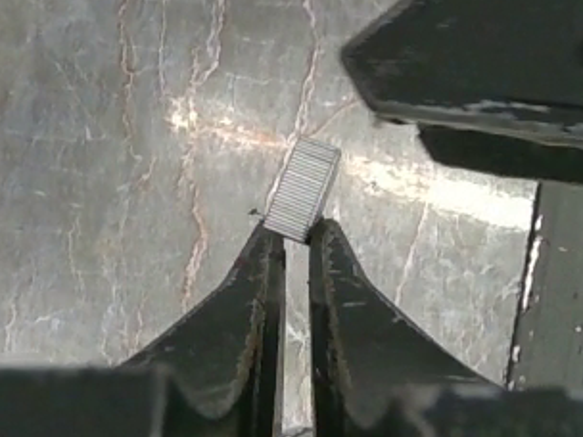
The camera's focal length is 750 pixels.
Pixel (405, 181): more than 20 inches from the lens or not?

No

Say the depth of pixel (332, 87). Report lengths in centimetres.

27.4

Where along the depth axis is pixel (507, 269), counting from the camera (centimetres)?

33.8

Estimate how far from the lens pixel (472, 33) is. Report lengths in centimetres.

10.8

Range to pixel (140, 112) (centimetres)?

23.3

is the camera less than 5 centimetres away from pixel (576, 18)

No

